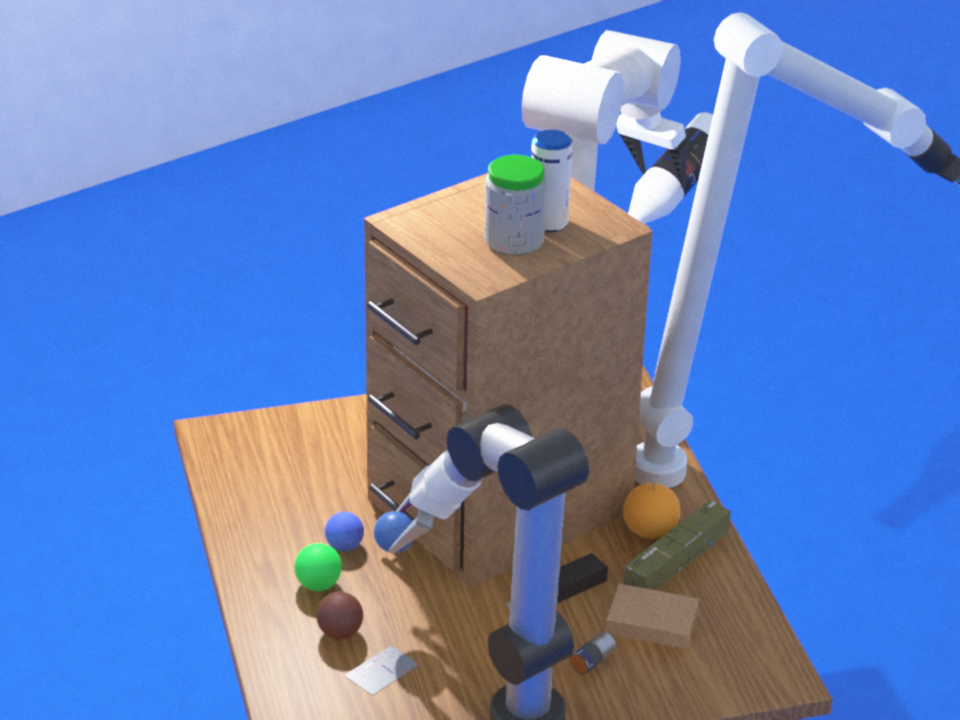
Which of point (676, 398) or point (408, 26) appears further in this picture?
point (408, 26)

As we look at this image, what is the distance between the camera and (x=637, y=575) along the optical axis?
10.399 feet

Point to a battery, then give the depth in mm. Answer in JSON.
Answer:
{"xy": [592, 653], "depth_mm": 3045}

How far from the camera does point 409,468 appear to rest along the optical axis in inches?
125.96

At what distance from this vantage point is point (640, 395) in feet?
10.595

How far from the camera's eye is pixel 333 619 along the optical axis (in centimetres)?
306.4

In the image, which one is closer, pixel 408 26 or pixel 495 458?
pixel 495 458

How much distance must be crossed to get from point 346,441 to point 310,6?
2.317 meters

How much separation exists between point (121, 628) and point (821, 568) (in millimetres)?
1313

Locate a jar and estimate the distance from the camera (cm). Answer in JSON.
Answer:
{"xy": [515, 205], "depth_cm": 296.6}

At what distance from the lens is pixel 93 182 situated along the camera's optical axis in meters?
5.410

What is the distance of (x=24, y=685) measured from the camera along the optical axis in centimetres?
397.9

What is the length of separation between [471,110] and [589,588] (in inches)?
107.91

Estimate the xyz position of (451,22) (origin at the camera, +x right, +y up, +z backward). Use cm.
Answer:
(-7.4, 87.5, -587.0)

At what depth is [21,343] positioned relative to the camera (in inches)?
191.25

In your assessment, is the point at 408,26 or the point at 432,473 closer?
the point at 432,473

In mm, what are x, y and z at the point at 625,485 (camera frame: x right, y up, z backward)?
(213, -183, -3308)

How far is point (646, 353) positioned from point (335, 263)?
0.768m

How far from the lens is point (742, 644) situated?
122.46 inches
